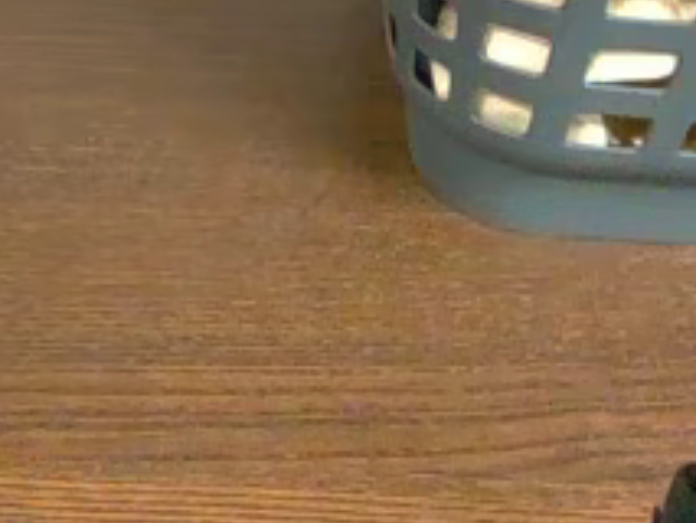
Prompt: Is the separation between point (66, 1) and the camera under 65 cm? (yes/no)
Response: yes

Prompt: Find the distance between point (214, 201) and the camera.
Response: Point (214, 201) sits about 35.3 cm away.

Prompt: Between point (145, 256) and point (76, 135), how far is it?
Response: I get 6.6 cm.

